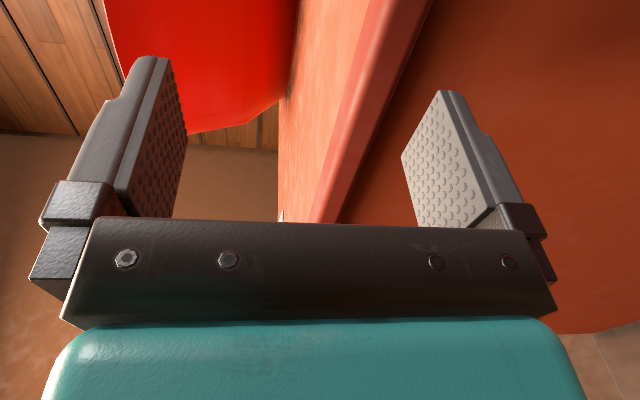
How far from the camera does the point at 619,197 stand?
10.21 inches

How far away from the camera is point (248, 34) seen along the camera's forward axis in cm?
43.8

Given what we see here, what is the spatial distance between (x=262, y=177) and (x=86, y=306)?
2.350 metres

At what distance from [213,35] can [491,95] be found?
37.1cm

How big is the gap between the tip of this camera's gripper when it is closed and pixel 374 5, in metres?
0.051

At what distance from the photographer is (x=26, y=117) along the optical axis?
2.088 meters

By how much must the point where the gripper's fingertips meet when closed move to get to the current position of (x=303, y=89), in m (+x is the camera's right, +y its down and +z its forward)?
(-0.014, -0.098, 0.260)

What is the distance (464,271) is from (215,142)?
2474mm

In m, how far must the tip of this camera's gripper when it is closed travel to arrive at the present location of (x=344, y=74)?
0.076

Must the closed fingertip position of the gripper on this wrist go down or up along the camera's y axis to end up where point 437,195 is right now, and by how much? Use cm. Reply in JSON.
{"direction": "down", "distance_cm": 3.1}

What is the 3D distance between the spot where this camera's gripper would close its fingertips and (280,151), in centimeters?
69.2

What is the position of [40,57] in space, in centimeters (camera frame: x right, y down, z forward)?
(-151.3, -77.1, 177.2)

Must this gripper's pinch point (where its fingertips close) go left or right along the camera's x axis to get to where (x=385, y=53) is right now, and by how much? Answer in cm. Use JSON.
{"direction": "right", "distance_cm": 3.2}

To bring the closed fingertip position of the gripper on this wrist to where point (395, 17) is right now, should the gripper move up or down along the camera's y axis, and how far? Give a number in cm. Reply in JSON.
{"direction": "up", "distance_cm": 3.5}

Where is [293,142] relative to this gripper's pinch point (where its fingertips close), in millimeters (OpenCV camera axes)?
(-34, -52, 353)

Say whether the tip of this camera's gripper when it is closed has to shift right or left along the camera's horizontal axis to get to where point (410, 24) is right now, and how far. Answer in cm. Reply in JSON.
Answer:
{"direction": "right", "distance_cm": 4.0}

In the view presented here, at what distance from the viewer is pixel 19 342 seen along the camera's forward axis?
1.556m

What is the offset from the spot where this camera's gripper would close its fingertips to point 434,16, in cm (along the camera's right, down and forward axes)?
(5.1, -4.1, 0.5)

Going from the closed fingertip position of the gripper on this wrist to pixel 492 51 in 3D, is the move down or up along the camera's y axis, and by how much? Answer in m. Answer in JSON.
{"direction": "up", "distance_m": 0.034}

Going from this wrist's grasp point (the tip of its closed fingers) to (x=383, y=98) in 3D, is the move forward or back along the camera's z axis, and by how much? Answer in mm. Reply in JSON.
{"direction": "forward", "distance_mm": 25}
